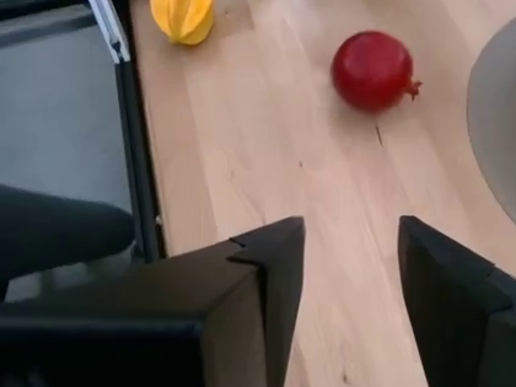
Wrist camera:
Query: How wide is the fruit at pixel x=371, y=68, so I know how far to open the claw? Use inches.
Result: 3.0 in.
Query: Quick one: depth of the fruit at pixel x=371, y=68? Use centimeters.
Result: 36.3 cm.
